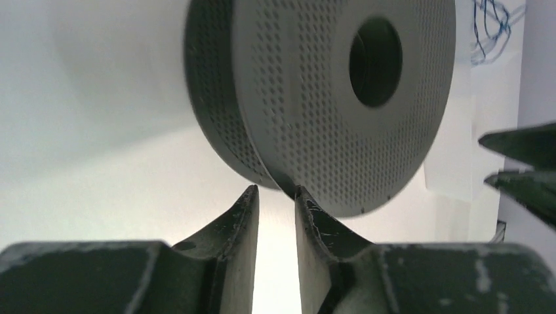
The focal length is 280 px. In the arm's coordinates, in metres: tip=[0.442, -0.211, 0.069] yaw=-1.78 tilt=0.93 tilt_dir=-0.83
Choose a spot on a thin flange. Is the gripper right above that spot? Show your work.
Thin flange: at (344, 147)
Spot straight below the gripper: (225, 172)
Gap right in the picture ≈ 0.044 m
Gap up in the picture ≈ 0.021 m
Picture right, in the arm's axes = (cos(yaw), sin(yaw)) = (cos(-1.78), sin(-1.78)) = (-0.208, -0.978)
Picture up, in the arm's axes = (-sin(yaw), cos(yaw)) = (0.978, -0.208)
Move = gap right * picture right + gap up * picture up = 0.044 * (-0.208, -0.978) + 0.021 * (0.978, -0.208) = (0.011, -0.047) m
Target = tip + move = (0.442, -0.211) + (0.011, -0.047) = (0.453, -0.258) m
Length of the move = sqrt(0.011^2 + (-0.047)^2) = 0.048 m
Lined up (within 0.02 m)? 0.048 >= 0.02, so no
